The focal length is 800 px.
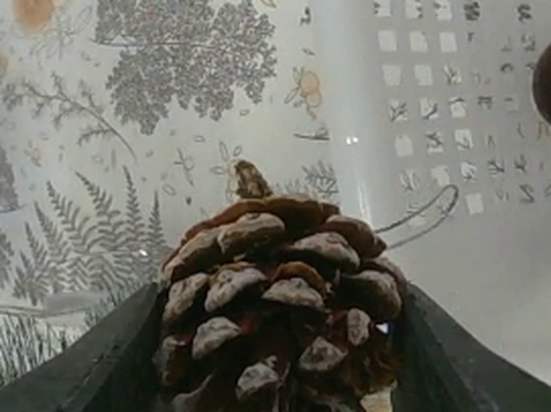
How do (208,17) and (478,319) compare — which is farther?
(208,17)

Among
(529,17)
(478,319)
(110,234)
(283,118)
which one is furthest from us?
(110,234)

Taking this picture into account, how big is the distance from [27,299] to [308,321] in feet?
1.409

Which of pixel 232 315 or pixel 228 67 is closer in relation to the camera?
pixel 232 315

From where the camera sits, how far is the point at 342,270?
0.130 m

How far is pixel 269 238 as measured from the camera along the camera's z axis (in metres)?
0.131

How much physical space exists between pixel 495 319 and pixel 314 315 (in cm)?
11.6

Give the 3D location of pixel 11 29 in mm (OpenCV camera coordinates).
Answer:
(-166, -111, 500)

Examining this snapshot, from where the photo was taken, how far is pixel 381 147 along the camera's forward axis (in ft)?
0.739

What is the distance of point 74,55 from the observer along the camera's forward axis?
0.464 metres

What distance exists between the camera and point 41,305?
50.8 centimetres

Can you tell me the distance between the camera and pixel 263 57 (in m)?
0.377

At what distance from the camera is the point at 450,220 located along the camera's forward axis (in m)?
0.241

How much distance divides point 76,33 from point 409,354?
386 mm

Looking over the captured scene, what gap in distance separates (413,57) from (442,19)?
0.020m

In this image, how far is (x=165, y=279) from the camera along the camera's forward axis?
13.7 centimetres

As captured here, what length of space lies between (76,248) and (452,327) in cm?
39.3

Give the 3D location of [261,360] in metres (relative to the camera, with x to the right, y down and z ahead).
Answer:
(-0.002, 0.023, 0.121)

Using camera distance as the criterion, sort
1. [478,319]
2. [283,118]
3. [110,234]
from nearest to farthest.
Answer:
1. [478,319]
2. [283,118]
3. [110,234]

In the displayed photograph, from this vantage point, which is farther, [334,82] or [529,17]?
[529,17]

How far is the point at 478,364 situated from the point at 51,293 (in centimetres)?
43.4

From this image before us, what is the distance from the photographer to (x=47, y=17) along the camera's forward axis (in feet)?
1.559

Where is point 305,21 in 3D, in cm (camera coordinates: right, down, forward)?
(1.4, -8.4, 36.0)
